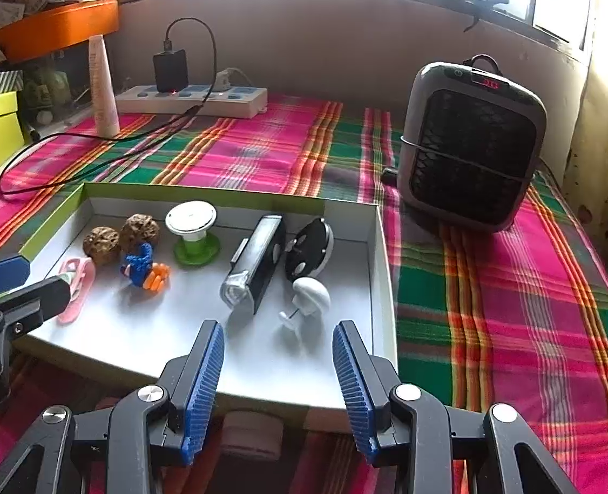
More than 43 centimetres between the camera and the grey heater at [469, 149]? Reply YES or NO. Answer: NO.
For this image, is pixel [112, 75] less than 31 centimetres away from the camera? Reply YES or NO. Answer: NO.
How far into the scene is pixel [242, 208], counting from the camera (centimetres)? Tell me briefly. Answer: Pixel [242, 208] has a depth from the camera of 23.7 centimetres.
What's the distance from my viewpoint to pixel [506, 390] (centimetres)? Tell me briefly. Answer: In this image, the depth of pixel [506, 390] is roughly 16.3 centimetres.
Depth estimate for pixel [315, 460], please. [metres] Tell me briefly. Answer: From the lens, pixel [315, 460] is about 0.135 metres away.
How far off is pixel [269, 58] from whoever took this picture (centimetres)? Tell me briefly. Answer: Looking through the camera, pixel [269, 58] is about 52.1 centimetres away.
